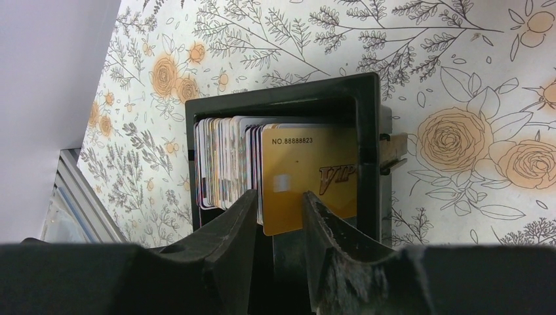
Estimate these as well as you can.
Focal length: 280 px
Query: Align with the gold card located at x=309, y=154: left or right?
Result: right
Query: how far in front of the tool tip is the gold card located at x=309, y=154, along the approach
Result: 0.015 m
